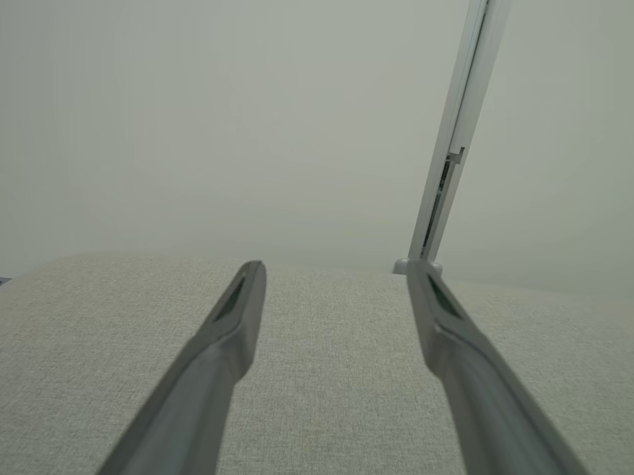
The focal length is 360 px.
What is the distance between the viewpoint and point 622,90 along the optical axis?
63.8 cm

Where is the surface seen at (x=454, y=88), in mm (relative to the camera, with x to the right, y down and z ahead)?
(261, -282, 654)

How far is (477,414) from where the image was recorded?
0.060 meters

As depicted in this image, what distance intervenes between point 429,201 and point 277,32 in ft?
1.415

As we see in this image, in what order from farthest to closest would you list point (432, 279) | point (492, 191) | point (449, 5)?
point (492, 191) → point (449, 5) → point (432, 279)

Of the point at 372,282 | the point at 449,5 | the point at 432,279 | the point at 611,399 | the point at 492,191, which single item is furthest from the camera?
the point at 492,191

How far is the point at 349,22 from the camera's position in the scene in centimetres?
62.1

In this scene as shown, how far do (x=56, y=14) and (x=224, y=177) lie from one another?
383 millimetres

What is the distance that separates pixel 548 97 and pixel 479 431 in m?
0.789

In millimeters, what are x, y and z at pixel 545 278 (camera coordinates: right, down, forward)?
(539, 96, 788)

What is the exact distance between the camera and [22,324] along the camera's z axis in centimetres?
31.3

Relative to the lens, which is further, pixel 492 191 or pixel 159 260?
pixel 492 191

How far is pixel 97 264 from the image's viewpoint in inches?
16.93

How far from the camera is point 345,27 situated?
2.050ft

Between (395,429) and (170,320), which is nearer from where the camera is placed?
(395,429)

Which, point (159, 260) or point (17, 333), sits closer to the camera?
point (17, 333)

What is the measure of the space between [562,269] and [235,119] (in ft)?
2.605

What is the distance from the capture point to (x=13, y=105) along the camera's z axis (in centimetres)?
67.6

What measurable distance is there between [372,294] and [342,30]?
1.594 feet

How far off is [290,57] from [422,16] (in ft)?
0.799

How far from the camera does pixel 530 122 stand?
66.8cm

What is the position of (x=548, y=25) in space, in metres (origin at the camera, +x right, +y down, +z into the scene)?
(0.421, -0.388, 0.607)

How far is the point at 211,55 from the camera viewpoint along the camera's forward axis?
0.645 metres
